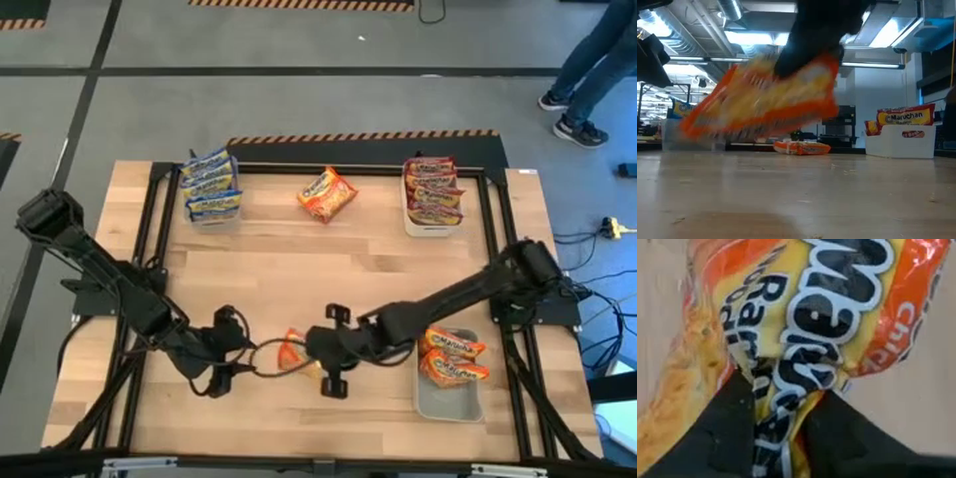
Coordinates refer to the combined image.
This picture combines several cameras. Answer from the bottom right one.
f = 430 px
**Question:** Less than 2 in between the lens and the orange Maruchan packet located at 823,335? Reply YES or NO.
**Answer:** NO

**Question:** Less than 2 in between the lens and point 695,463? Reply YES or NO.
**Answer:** NO

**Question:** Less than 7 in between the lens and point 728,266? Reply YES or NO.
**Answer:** YES

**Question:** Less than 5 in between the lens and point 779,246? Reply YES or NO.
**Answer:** YES

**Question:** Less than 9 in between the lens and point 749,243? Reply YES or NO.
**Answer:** YES

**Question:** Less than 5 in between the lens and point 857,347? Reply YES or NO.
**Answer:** YES

